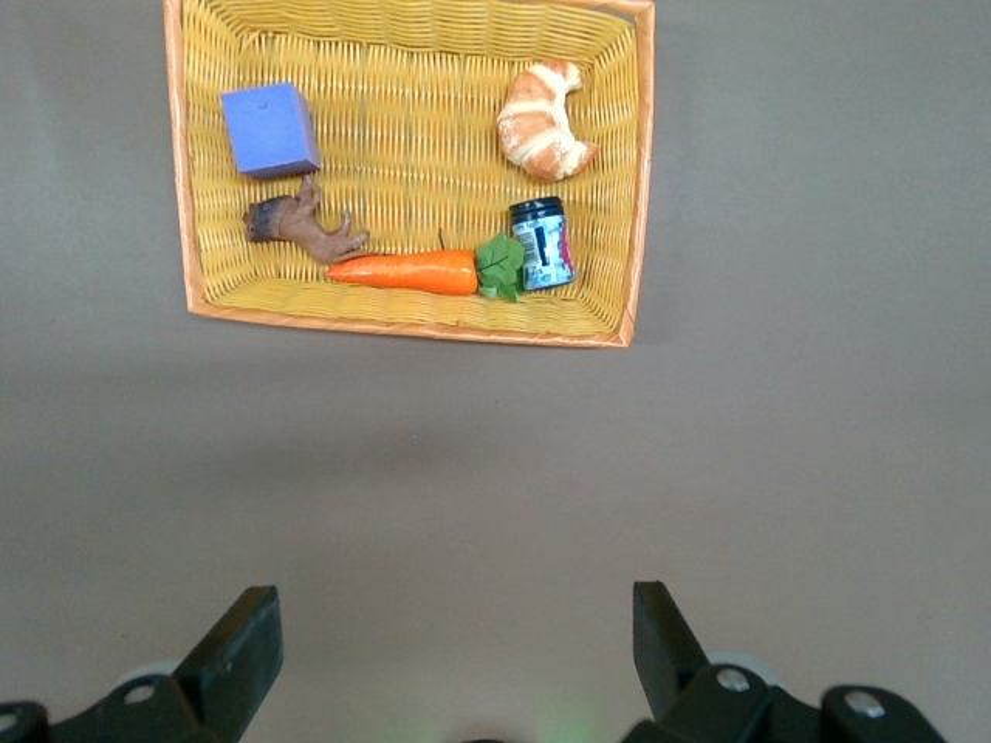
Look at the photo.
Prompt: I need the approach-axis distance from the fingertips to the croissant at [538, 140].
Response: 0.379 meters.

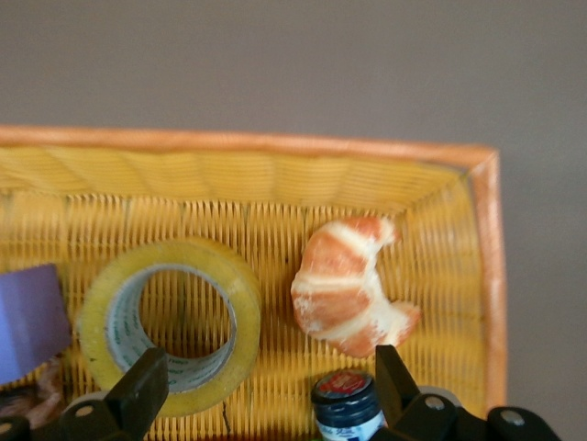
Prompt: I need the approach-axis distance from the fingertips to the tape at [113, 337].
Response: 0.059 meters.

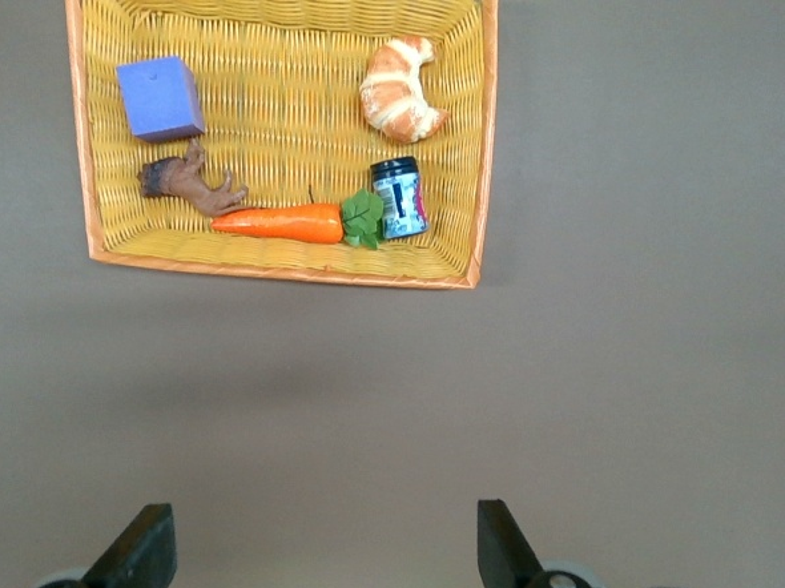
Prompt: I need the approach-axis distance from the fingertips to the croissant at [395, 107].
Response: 0.368 meters.

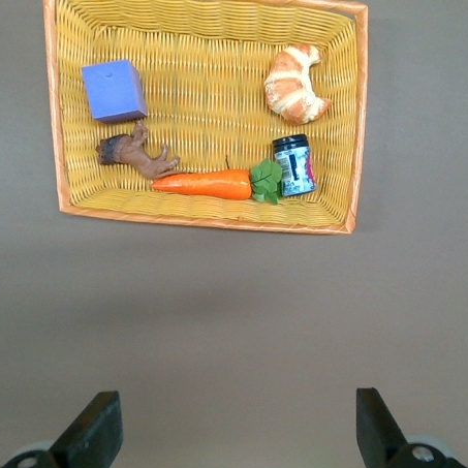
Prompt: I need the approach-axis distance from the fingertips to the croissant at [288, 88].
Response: 0.381 meters.

